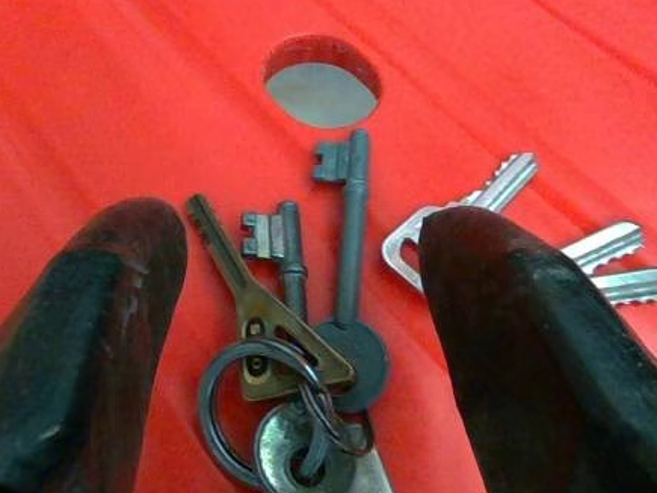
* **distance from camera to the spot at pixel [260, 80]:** 150 mm
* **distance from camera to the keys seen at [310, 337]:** 114 mm
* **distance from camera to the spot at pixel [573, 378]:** 61 mm
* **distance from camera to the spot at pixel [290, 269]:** 124 mm
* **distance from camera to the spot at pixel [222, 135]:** 143 mm
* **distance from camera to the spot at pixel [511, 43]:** 158 mm
